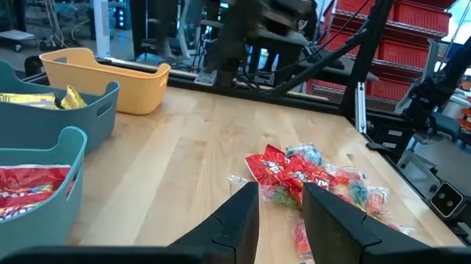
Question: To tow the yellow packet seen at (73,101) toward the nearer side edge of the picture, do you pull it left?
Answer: yes

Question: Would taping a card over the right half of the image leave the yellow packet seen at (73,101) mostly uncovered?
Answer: yes

